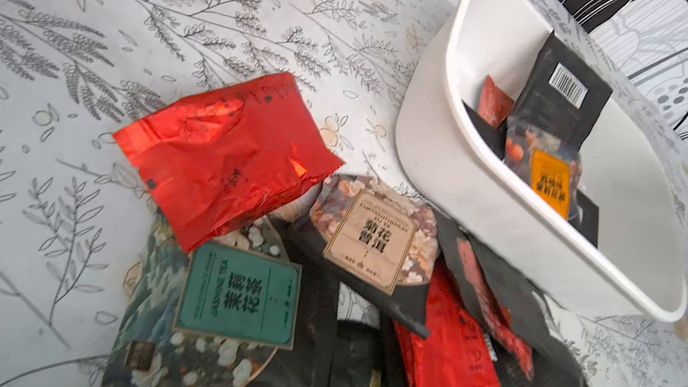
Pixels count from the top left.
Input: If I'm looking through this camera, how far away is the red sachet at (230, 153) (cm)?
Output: 16 cm
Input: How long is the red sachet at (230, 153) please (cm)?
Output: 8 cm
